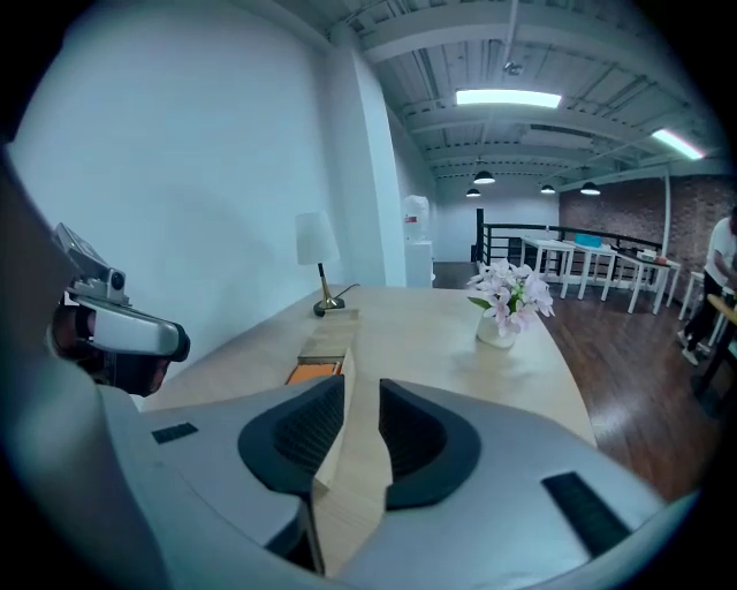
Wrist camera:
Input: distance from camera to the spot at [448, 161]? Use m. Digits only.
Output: 3.950
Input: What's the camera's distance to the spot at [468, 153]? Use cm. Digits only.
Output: 308.9
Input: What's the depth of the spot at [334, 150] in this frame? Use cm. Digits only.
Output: 98.3
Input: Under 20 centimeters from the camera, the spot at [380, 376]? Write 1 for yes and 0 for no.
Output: 0
